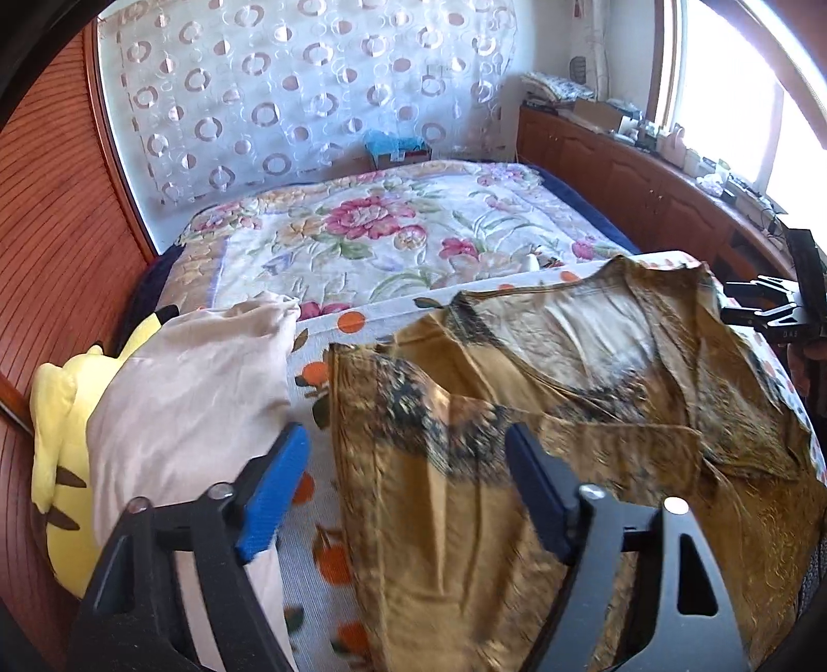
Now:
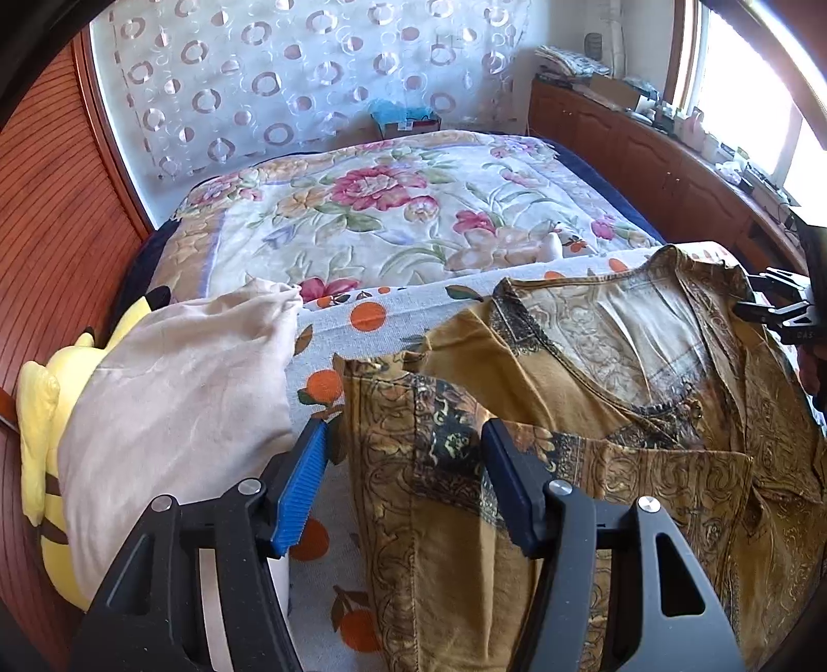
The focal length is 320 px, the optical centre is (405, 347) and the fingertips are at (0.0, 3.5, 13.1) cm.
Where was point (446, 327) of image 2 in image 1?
[410, 328]
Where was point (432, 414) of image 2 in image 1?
[391, 381]
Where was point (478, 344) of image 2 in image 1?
[435, 339]
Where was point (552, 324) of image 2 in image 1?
[500, 325]
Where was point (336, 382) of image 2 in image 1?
[325, 369]
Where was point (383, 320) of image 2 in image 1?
[362, 324]
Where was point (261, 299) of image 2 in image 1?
[269, 306]
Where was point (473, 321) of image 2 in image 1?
[432, 323]
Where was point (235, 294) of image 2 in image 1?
[248, 303]
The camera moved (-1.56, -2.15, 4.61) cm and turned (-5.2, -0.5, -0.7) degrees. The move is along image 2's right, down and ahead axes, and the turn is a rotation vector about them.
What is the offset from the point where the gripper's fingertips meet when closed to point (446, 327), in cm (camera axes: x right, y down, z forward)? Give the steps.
Same point in image 1: (410, 328)
Lens distortion: small
Corrected for the turn = (410, 328) rotated by (5.2, 0.5, 0.7) degrees = (413, 299)
Shift in x = 413 - 446 = -33 px
Pixels from centre = 413 - 405 = 8 px
Depth = (focal length × move right - pixels from centre × move ahead) / shift = (320 × (-1.56) - 8 × 4.61) / (-33) = (-499.2 - 36.88) / (-33) = -536.08 / (-33) = 16.2 cm
Right of the camera = (x - centre x) × depth / focal length = (446 - 405) × 16.2 / 320 = 2.1 cm
Down from the camera = (y - centre y) × depth / focal length = (327 - 347) × 16.2 / 320 = -1.0 cm
Offset = (right, down, depth) - fingertips = (2.1, -1.0, 16.2) - (0.0, 3.5, 13.1) = (2.1, -4.5, 3.1) cm
Between the fingers? no
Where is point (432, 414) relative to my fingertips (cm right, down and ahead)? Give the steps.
Same point in image 1: (391, 381)
Lens distortion: small
Corrected for the turn = (391, 381) rotated by (5.2, 0.5, 0.7) degrees = (394, 352)
Shift in y = 352 - 414 = -62 px
Pixels from centre = 352 - 347 = 5 px
Depth = (focal length × move down - pixels from centre × move ahead) / shift = (320 × (-2.15) - 5 × 4.61) / (-62) = (-688 - 23.05) / (-62) = -711.05 / (-62) = 11.5 cm
Right of the camera = (x - centre x) × depth / focal length = (432 - 405) × 11.5 / 320 = 1.0 cm
Down from the camera = (y - centre y) × depth / focal length = (414 - 347) × 11.5 / 320 = 2.4 cm
Offset = (right, down, depth) - fingertips = (1.0, 2.4, 11.5) - (0.0, 3.5, 13.1) = (1.0, -1.1, -1.6) cm
Between the fingers? maybe
